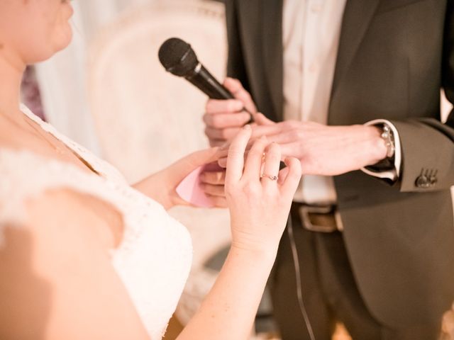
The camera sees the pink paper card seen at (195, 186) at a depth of 92.1 cm.
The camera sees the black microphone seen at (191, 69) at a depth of 86.7 cm.
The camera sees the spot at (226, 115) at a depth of 95.0 cm.
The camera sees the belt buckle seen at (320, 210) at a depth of 105.4 cm.
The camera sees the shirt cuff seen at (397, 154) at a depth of 87.1 cm.
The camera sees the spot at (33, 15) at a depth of 70.3 cm.
